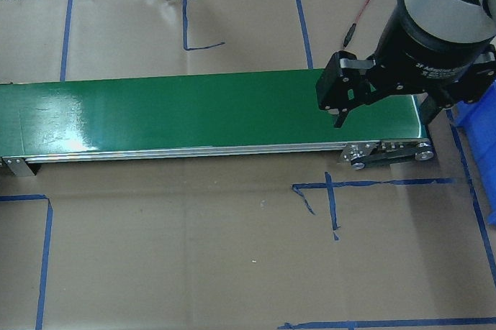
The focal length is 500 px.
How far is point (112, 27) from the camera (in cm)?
104.9
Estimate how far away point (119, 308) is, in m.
0.806
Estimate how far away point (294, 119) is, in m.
0.857
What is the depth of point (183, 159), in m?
0.907
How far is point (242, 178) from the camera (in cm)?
89.3
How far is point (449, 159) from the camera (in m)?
0.880
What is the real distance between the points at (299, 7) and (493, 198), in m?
0.523
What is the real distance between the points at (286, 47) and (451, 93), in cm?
55.3
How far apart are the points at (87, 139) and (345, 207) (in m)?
0.457
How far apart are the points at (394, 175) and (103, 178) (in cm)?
51.0
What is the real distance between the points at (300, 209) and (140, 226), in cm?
27.6
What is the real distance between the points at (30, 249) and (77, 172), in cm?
16.1
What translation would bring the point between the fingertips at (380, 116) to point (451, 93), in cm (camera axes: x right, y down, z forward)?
4.8, -1.4, -5.1
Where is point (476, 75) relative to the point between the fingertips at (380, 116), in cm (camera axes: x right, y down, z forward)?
4.9, -2.2, -8.9
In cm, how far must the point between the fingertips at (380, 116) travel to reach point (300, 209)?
34.0
